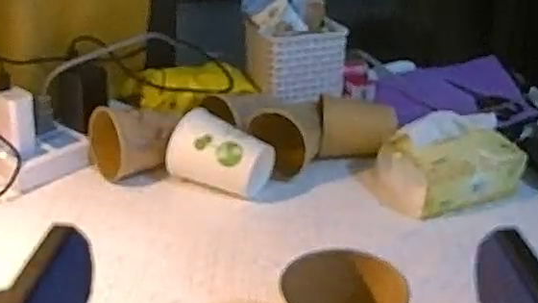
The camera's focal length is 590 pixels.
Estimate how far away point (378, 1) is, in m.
1.060
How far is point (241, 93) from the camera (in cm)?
61.0
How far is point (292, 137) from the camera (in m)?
0.565
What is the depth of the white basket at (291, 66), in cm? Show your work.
Actual span: about 11.6 cm
Opposite edges: (246, 61), (345, 59)
Apparent span = sqrt((345 - 246)^2 + (61 - 59)^2) = 99 px
Distance from the camera = focal length * actual span / apparent span = 590 * 11.6 / 99 = 69.1 cm
